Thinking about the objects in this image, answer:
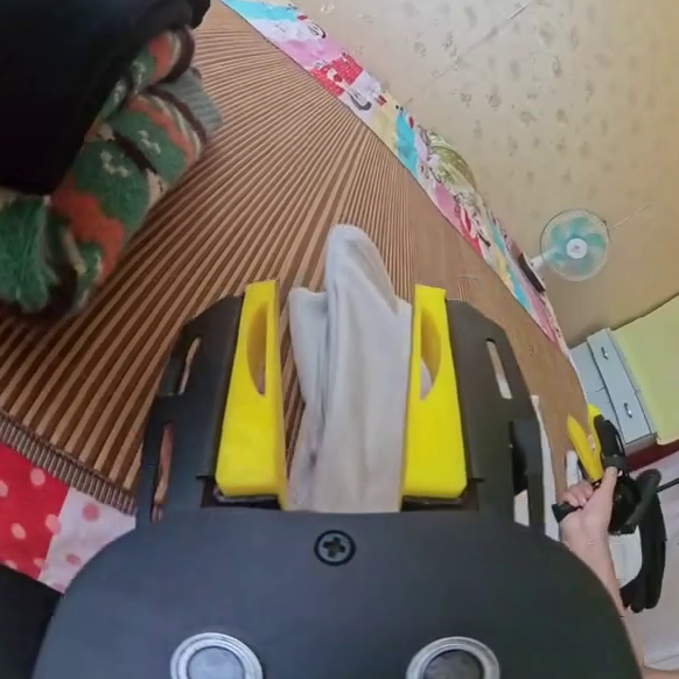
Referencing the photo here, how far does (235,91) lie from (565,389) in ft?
3.994

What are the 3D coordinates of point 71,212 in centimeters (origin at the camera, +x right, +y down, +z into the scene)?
(-12.3, -5.2, 11.3)

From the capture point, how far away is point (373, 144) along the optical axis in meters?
0.668

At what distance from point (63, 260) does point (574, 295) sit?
240.7 cm

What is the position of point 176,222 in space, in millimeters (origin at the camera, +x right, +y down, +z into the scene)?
(-126, -86, 223)

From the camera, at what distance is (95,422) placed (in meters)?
0.135

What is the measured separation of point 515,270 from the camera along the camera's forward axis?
126.7 centimetres

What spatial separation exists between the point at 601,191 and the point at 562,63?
0.722 meters

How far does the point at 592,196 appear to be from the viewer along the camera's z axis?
1.332m

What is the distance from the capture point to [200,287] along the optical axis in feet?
0.706

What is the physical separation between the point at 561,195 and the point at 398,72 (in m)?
1.047

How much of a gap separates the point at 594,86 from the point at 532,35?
0.391 meters

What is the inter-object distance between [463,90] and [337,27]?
2.086 feet

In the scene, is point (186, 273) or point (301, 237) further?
point (301, 237)

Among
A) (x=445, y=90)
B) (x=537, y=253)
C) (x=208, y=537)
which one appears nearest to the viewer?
(x=208, y=537)

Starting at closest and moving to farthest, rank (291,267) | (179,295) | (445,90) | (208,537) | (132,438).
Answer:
(208,537), (132,438), (179,295), (291,267), (445,90)

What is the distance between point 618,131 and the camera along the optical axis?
3.392ft

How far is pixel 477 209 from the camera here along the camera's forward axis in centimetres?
129.9

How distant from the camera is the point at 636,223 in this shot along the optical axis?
136.0 centimetres

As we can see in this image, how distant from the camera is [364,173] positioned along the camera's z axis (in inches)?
21.21

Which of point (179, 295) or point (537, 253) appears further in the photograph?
point (537, 253)

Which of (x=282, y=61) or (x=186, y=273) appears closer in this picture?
(x=186, y=273)

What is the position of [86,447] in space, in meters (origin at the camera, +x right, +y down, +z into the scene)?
(-0.119, 0.055, 0.127)
